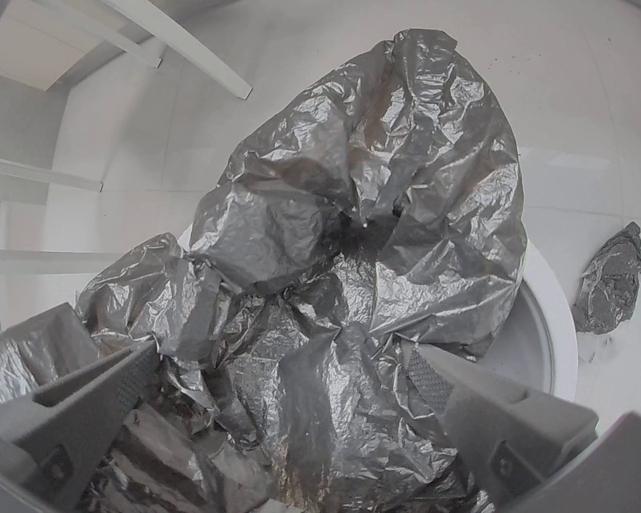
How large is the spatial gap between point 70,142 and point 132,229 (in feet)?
1.83

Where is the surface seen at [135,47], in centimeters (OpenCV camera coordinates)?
(-39.9, -46.1, 34.6)

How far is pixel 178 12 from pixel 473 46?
641 millimetres

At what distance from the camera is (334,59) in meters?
0.33

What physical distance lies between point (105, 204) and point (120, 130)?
20.4cm

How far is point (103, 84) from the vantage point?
0.49 metres

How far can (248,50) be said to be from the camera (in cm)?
36.4

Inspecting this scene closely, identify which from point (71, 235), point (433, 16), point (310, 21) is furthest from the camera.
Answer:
point (71, 235)

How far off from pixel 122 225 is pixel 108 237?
2.98 inches

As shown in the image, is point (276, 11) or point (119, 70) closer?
point (276, 11)

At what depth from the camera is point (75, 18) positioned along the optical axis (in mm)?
200

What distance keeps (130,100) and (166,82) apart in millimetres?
143

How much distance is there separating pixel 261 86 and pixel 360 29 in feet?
0.63

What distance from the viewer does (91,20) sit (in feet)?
0.75

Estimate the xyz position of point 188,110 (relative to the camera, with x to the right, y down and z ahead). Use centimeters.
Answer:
(-25.8, -29.0, 40.7)

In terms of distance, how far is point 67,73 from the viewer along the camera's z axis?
474 millimetres

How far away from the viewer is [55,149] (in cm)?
59.9

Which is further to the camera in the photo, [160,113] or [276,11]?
[160,113]

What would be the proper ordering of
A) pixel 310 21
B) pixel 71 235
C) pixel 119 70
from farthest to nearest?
pixel 71 235 → pixel 119 70 → pixel 310 21

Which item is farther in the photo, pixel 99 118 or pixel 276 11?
pixel 99 118

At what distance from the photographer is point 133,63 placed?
454 mm

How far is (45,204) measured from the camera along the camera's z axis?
61.9 centimetres

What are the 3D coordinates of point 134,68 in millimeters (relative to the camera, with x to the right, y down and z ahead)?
(-493, -505, 451)
